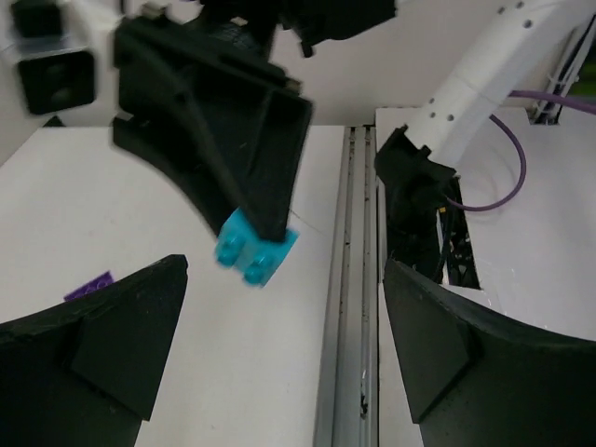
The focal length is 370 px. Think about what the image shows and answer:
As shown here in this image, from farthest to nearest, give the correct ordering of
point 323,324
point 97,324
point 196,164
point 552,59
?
point 552,59 → point 323,324 → point 196,164 → point 97,324

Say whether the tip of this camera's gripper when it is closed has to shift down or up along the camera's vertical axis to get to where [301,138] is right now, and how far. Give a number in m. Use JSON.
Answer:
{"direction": "up", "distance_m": 0.063}

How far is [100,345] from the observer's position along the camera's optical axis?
0.087 m

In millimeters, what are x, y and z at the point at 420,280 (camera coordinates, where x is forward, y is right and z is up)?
(116, 39, -17)

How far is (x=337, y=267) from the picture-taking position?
0.511m

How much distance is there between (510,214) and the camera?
20.88 inches

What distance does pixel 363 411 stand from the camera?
0.393 m

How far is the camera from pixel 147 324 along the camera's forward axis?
11.4 centimetres

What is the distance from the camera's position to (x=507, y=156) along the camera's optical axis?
60.4cm

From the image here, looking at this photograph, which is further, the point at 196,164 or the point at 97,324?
the point at 196,164

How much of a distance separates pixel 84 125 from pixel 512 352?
38.52 inches

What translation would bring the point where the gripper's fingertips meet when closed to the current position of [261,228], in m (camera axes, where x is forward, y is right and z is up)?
(0.014, -0.010, 0.016)

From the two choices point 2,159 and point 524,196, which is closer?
point 524,196

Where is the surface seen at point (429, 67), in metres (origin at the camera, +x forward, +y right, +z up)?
(0.642, 0.233, 0.282)

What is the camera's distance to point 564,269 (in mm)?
466

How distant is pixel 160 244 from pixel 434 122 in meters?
0.419

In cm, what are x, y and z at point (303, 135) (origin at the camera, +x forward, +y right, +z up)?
(19.1, 0.3, 4.8)

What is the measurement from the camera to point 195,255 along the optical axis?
54.0 centimetres

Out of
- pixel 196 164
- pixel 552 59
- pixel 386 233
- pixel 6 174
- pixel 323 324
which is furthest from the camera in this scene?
pixel 6 174

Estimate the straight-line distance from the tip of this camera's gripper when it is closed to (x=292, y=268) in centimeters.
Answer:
36.2

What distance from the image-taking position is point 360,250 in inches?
20.74

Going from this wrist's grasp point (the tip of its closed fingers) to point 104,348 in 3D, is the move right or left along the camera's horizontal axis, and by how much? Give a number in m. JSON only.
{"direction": "left", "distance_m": 0.041}

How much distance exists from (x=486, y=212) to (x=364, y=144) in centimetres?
25.2

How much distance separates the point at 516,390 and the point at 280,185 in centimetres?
13.4

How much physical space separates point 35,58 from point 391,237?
0.440m

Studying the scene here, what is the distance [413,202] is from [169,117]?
0.317 metres
